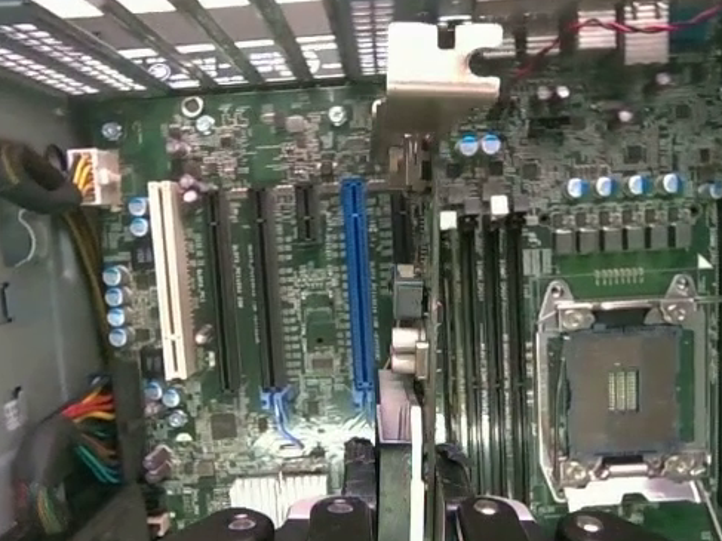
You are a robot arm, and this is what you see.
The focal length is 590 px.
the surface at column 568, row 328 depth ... 25.3cm
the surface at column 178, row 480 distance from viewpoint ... 27.2cm
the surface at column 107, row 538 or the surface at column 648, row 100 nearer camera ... the surface at column 107, row 538
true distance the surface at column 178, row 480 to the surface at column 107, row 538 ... 5.5cm
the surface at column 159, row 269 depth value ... 25.2cm
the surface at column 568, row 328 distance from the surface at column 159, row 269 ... 17.9cm
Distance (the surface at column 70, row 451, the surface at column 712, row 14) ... 30.4cm
